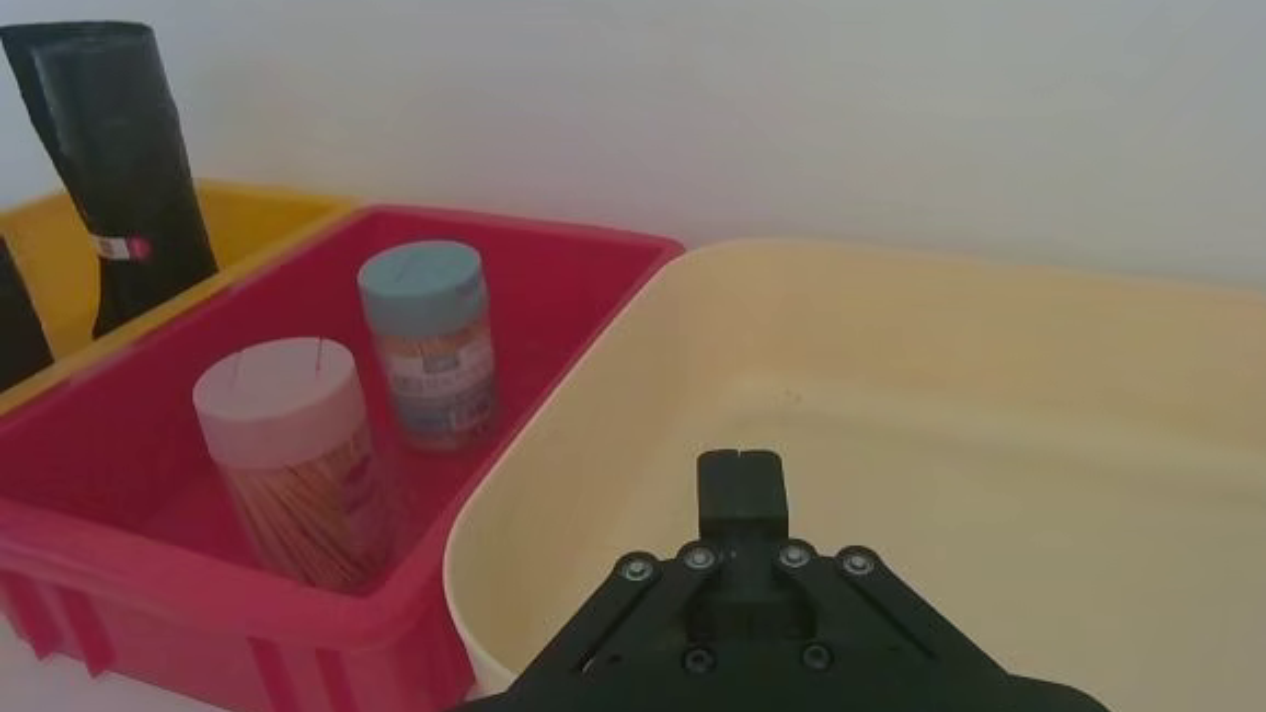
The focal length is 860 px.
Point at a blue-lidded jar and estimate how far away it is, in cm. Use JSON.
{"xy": [421, 288], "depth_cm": 33.4}
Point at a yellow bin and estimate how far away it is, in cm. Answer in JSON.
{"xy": [255, 224], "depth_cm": 46.2}
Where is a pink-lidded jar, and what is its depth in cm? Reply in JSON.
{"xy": [279, 404], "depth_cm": 26.4}
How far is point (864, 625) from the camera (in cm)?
12.7
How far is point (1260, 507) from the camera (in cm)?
34.3
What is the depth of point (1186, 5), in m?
0.323
